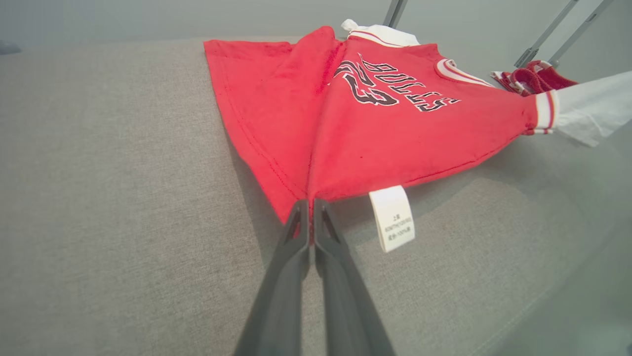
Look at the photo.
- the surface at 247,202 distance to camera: 195 mm
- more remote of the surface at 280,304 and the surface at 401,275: the surface at 401,275
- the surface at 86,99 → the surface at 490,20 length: 1300 mm
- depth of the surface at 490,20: 951 mm
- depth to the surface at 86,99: 230 mm
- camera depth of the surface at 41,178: 176 mm
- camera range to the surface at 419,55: 422 mm
